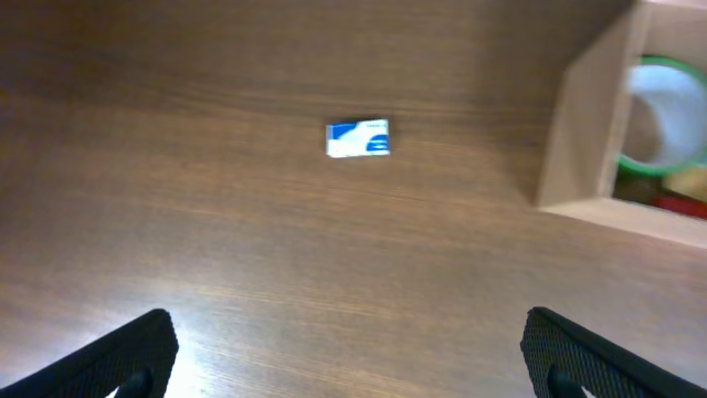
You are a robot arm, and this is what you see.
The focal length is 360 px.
Give me the side offset to the tape roll, measured from the fingertips. No need to be exact. Answer in a sentence.
To be in line with the tape roll, the fingertips should slide 265 mm right.
What depth would a depth sensor at the camera report for the tape roll? No need to be exact. Answer in a sentence.
In camera coordinates, the tape roll has a depth of 301 mm.
